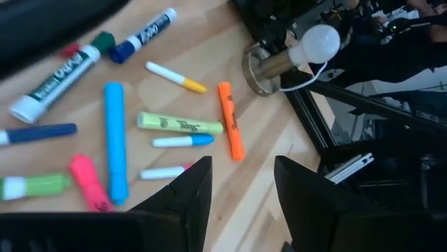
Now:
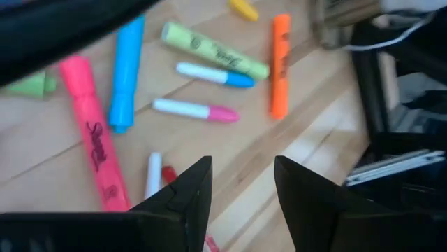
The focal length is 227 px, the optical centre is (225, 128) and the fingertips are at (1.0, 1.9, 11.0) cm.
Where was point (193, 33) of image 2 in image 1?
[160, 117]
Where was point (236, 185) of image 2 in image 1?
[218, 221]
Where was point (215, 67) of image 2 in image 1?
[181, 135]
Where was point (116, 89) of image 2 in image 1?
[112, 172]
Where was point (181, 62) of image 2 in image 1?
[155, 138]
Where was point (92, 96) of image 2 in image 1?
[96, 183]
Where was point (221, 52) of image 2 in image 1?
[183, 124]
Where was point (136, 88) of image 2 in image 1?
[126, 168]
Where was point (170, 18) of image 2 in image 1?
[141, 108]
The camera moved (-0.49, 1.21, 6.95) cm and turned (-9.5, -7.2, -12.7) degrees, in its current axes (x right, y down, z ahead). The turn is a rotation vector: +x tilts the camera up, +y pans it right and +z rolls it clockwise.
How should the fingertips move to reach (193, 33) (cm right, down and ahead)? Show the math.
Match in image 1: (160, 117)
Lens distortion: small
With the camera's turn undone = (160, 117) rotated by (9.5, 7.2, 12.7) degrees = (197, 69)
Shift in y = 69 - 33 = 36 px
Pixels from centre = 69 - 128 = -59 px
Depth = (focal length × move down - pixels from centre × move ahead) / shift = (227 × 1.21 - (-59) × 6.95) / 36 = (274.67 - (-410.05)) / 36 = 684.72 / 36 = 19.0 cm
Right of the camera = (x - centre x) × depth / focal length = (193 - 225) × 19.0 / 227 = -2.7 cm
Down from the camera = (y - centre y) × depth / focal length = (33 - 128) × 19.0 / 227 = -8.0 cm
Offset = (right, down, depth) - fingertips = (-2.7, -8.0, 19.0) - (1.0, 1.9, 11.0) = (-3.7, -9.9, 8.0) cm
Between the fingers? no
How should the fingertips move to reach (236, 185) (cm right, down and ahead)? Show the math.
Match in image 1: (218, 221)
Lens distortion: small
With the camera's turn undone = (218, 221) rotated by (9.5, 7.2, 12.7) degrees = (231, 179)
Shift in y = 179 - 185 = -6 px, too small to triangulate
Depth by eye ≈ 25.0 cm
Right of the camera = (x - centre x) × depth / focal length = (236 - 225) × 25.0 / 227 = 1.2 cm
Down from the camera = (y - centre y) × depth / focal length = (185 - 128) × 25.0 / 227 = 6.3 cm
Offset = (right, down, depth) - fingertips = (1.2, 6.3, 25.0) - (1.0, 1.9, 11.0) = (0.2, 4.4, 14.0) cm
Between the fingers? no
